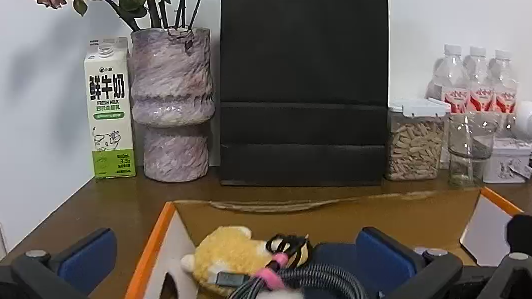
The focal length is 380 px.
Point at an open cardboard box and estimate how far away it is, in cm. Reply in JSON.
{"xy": [328, 206], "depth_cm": 34.4}
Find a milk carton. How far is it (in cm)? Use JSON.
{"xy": [110, 108], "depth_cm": 59.1}
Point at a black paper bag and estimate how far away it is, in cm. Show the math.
Position in the image: (302, 78)
Edge pixels: (220, 51), (387, 51)
Size in the image = 387 - 220 = 167 px
Actual size: about 25.1 cm
Depth = focal length * actual size / size in the image = 380 * 25.1 / 167 = 57.1 cm
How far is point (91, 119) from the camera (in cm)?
59.0
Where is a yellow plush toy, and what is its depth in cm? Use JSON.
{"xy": [227, 245], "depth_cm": 29.5}
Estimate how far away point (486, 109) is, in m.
0.587
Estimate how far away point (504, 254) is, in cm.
28.1
